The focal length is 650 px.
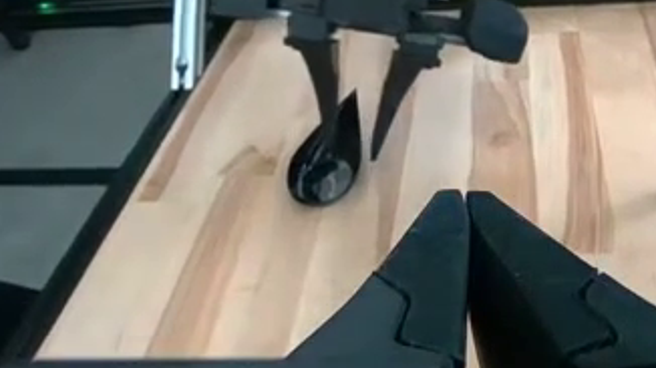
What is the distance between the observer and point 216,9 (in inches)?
15.28

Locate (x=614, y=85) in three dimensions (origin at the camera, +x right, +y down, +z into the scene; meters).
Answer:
(0.212, -0.072, 0.456)

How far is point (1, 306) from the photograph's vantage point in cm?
70.7

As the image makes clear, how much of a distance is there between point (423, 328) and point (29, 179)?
2.071 m

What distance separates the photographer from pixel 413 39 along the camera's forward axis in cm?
36.9

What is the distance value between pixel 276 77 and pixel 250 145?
0.286ft

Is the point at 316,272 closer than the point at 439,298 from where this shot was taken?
No

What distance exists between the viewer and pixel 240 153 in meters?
0.484

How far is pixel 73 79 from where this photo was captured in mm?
2336

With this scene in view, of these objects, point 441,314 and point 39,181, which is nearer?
point 441,314

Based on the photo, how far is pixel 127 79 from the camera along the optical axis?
2.270 m

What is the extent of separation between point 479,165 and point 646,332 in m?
0.375

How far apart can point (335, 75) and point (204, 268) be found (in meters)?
0.139

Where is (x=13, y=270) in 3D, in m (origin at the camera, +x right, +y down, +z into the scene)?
(-0.744, 0.200, 1.703)

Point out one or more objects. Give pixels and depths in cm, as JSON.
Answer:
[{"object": "plate", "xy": [320, 169], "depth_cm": 42.0}]

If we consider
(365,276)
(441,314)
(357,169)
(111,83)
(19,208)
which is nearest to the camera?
(441,314)

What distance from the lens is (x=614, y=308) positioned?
6.5cm

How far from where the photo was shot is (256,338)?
14.46 inches
